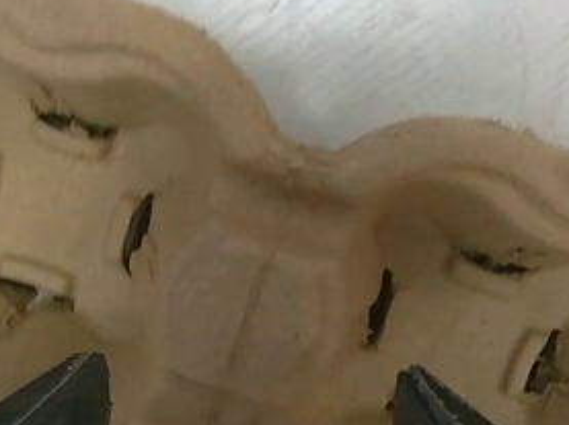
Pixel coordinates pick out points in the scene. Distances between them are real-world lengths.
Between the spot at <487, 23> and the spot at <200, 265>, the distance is eleven centimetres.
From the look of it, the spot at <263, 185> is seventeen centimetres from the camera.
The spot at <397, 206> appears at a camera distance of eighteen centimetres.
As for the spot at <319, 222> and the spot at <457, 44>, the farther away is the spot at <457, 44>.
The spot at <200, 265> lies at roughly seventeen centimetres from the camera.
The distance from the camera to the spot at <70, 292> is twenty-one centimetres.
